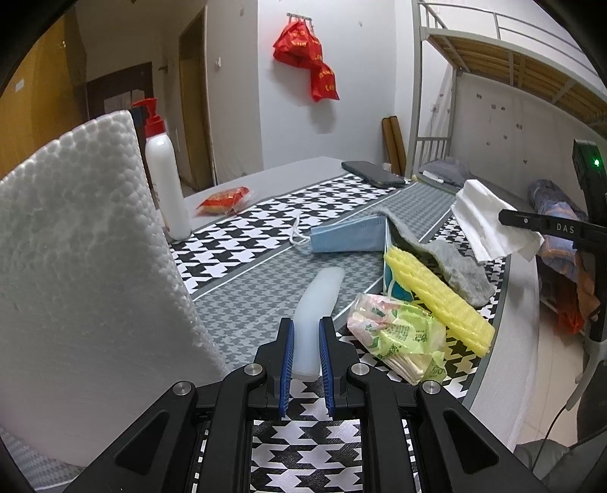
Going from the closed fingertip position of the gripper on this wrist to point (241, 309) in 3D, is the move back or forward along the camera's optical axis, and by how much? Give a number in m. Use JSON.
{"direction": "forward", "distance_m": 0.068}

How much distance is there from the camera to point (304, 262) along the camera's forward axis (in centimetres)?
24.8

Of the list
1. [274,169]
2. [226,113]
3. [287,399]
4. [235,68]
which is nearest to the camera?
[287,399]

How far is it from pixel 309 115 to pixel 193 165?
1.684 meters

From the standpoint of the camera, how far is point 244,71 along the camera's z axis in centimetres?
102.5

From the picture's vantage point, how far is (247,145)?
53.48 inches

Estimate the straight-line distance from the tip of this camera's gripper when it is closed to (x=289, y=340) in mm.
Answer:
30

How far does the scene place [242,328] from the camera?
0.183m

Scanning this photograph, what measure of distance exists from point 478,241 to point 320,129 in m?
1.548

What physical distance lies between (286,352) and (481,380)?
16.2cm

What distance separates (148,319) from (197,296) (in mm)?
155

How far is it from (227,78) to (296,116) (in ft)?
1.961

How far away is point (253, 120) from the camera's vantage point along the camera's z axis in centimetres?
118.7

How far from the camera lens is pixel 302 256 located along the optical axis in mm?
257

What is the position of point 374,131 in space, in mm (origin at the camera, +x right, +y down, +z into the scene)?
(642, -1235, 1860)

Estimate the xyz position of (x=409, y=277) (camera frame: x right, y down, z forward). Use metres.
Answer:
(0.078, 0.010, 0.163)

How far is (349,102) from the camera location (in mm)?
1493

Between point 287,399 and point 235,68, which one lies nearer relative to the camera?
point 287,399

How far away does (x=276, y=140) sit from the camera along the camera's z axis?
1.287 meters

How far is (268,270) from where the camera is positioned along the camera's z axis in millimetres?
239

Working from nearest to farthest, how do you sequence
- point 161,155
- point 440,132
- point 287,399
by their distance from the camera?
point 287,399 < point 161,155 < point 440,132

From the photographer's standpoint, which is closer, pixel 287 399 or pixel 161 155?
pixel 287 399

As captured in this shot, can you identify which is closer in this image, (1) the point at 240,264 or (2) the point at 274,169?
(1) the point at 240,264

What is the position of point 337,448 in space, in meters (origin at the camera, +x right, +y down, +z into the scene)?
(0.020, 0.112, 0.108)

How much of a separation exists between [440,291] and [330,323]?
0.100 m

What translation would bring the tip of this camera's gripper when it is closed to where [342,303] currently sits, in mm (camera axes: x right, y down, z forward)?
(33, 0, 72)

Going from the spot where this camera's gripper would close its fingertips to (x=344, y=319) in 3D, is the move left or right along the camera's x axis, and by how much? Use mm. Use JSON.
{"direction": "right", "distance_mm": 33}
